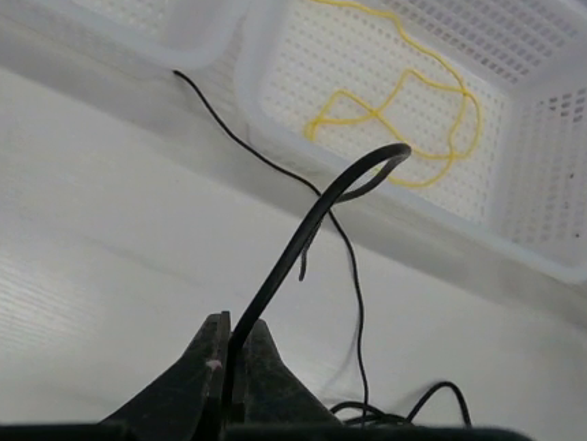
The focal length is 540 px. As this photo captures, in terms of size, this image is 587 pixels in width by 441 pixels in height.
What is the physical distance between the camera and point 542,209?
0.518 m

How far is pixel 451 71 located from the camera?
0.569 meters

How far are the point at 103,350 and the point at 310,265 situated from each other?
186 mm

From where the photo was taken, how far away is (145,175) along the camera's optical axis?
421 millimetres

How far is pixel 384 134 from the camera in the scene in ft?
1.712

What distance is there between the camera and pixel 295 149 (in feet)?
1.198

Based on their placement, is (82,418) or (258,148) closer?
(82,418)

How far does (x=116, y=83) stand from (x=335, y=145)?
0.195m

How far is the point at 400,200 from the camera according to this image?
1.284ft

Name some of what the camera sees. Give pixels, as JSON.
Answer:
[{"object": "thin black cable", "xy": [322, 206]}]

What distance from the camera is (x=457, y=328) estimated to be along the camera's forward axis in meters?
0.517

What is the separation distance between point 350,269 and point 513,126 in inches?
10.06

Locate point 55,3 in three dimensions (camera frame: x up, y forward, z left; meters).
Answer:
(0.128, 0.317, 0.141)

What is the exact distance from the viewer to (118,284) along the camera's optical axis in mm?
392

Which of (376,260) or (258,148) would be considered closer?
(258,148)

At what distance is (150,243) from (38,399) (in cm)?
13.8

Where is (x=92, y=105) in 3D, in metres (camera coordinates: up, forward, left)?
(0.089, 0.415, 0.157)

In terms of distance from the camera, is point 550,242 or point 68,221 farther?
point 550,242
